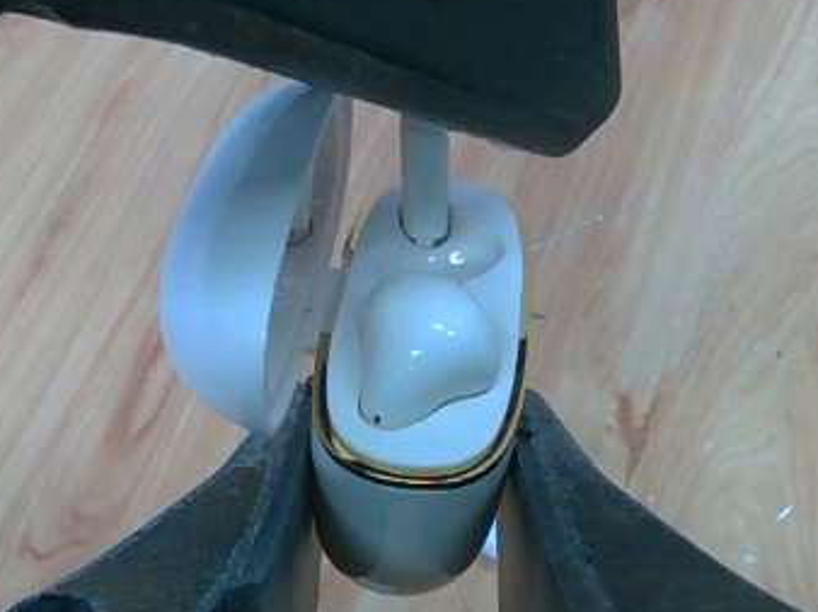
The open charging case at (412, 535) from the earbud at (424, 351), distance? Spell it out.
Two centimetres.
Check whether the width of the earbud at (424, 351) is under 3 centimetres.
Yes.
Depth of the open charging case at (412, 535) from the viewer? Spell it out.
Eleven centimetres.
